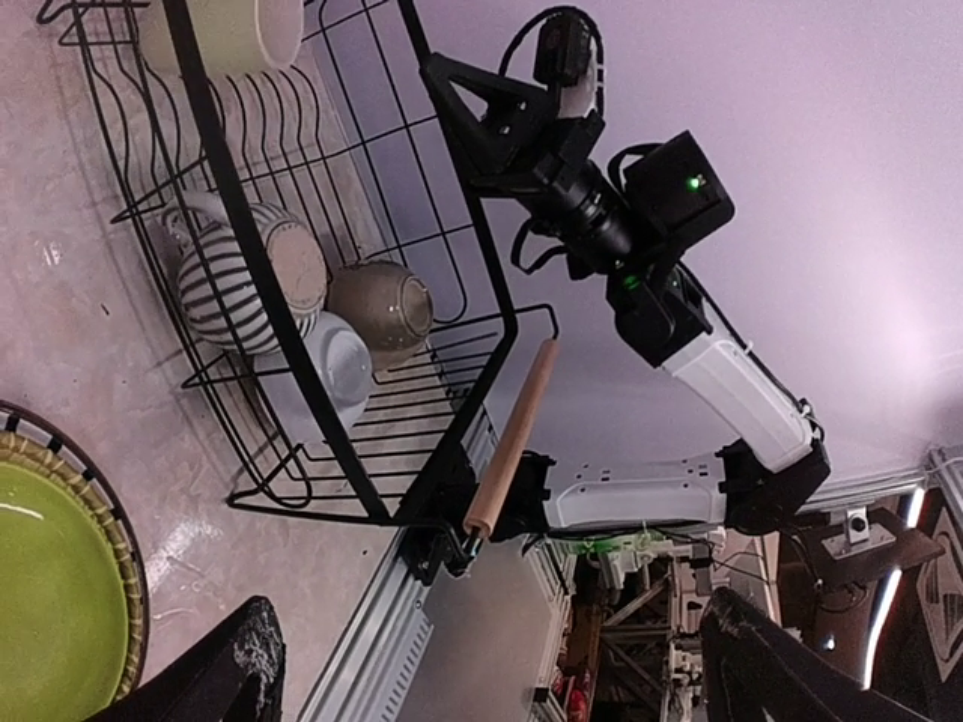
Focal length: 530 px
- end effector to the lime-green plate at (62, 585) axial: 0.064 m
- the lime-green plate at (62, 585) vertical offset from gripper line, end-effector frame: 0.103 m down
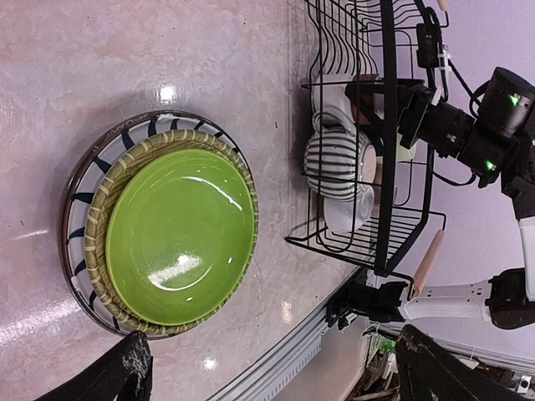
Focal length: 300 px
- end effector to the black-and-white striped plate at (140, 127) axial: 0.144 m
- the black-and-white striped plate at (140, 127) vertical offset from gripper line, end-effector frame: 0.048 m up
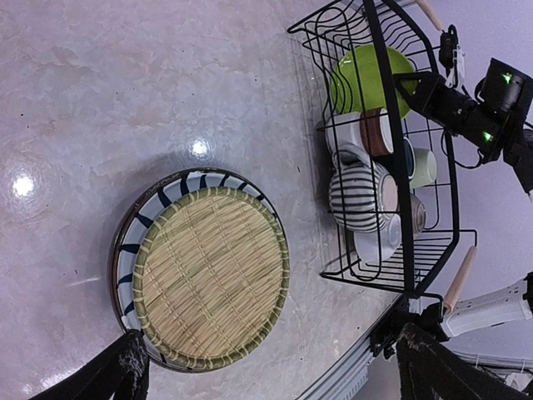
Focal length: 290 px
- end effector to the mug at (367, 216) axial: 0.258 m
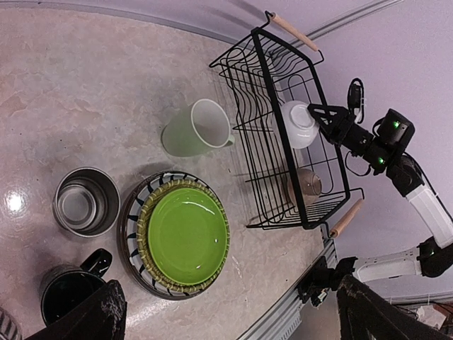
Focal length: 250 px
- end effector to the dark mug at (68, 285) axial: 0.070 m
